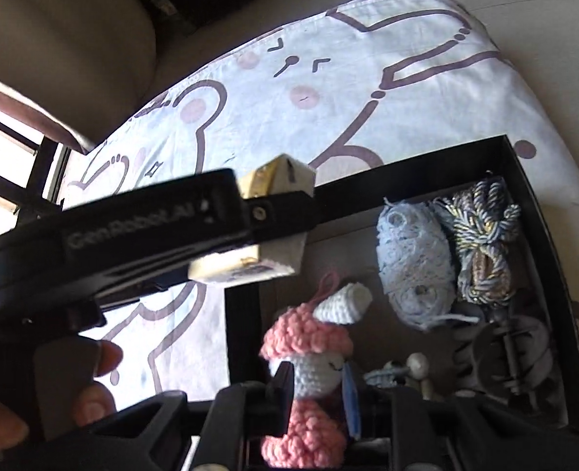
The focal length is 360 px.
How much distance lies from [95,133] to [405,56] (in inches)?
24.31

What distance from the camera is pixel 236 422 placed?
0.234ft

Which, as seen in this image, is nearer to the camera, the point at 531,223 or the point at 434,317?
the point at 531,223

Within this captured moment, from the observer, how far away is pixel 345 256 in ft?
0.894

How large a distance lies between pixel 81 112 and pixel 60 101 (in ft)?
0.194

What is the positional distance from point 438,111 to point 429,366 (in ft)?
0.711

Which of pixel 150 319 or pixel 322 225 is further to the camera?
pixel 150 319

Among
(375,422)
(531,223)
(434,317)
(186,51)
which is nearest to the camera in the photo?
(375,422)

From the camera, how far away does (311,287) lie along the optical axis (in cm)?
27.7

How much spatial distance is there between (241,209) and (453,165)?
16.6 cm

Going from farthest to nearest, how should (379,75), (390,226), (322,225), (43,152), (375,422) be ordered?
(43,152) > (379,75) > (322,225) > (390,226) > (375,422)

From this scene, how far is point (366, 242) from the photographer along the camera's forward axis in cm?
27.0

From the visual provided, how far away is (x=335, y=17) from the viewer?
405 millimetres

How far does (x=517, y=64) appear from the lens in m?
0.462

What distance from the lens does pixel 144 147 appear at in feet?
1.634

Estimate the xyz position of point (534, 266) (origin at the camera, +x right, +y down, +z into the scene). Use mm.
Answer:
(149, 15, 185)

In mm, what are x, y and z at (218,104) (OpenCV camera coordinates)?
(-94, -171, 447)

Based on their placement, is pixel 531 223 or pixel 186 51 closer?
pixel 531 223

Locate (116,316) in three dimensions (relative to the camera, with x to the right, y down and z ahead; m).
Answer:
(-0.205, 0.088, 0.385)

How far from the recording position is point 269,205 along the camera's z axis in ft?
0.459

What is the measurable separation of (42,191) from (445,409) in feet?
2.898

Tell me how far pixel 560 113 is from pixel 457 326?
428mm

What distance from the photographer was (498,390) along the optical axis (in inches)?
5.98
